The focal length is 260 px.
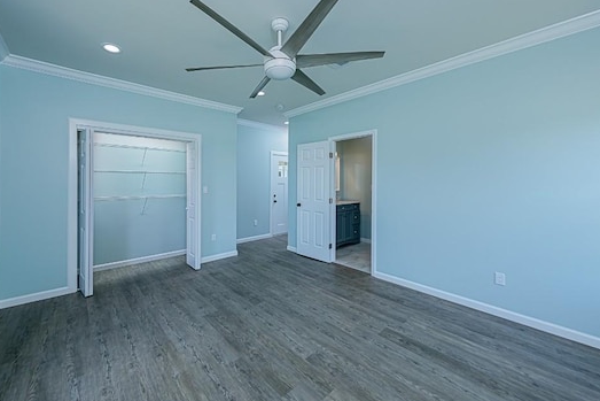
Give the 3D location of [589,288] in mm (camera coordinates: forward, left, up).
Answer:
(2521, -2467, -743)

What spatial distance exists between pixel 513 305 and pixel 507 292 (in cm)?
12

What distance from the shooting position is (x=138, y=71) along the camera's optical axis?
2.97 m

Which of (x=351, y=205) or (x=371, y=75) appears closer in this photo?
(x=371, y=75)

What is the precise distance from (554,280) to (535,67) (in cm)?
202

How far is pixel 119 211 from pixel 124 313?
81.6 inches

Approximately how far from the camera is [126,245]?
13.6ft

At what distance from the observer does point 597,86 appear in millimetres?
2386

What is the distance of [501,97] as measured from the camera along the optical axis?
9.22 ft

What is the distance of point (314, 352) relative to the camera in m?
2.25

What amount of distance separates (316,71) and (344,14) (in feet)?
3.71

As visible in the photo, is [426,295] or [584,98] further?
[426,295]

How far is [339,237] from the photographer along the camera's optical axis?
5.36 meters

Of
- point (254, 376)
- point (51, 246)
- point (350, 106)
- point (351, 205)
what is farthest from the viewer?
point (351, 205)

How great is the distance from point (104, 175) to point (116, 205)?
1.71 feet

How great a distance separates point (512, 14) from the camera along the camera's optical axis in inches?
87.7

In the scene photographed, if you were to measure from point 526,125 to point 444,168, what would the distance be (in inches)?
31.9

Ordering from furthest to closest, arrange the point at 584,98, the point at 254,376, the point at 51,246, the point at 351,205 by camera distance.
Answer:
the point at 351,205, the point at 51,246, the point at 584,98, the point at 254,376

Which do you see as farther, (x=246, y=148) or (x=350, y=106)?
(x=246, y=148)

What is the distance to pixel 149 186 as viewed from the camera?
439cm

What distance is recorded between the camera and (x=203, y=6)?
4.48 ft

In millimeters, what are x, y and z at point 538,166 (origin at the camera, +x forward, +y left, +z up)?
(2678, -2259, 349)

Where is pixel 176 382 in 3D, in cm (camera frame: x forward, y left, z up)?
(184, 90, -128)
